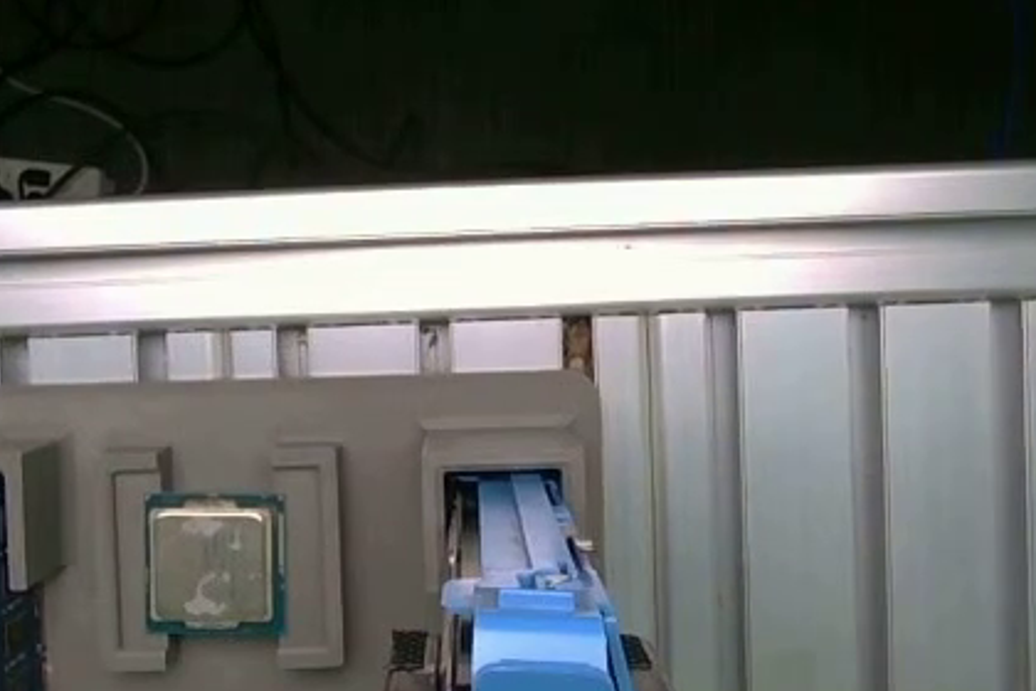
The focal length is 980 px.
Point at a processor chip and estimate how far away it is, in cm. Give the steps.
Pixel: (210, 546)
Endpoints: (213, 499), (213, 630)
Size in the image = 630 - 499 = 131 px
True size: about 3.5 cm
Depth = focal length * true size / size in the image = 980 * 3.5 / 131 = 26.2 cm
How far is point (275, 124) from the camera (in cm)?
110.7
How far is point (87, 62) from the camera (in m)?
1.113
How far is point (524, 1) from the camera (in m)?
1.101
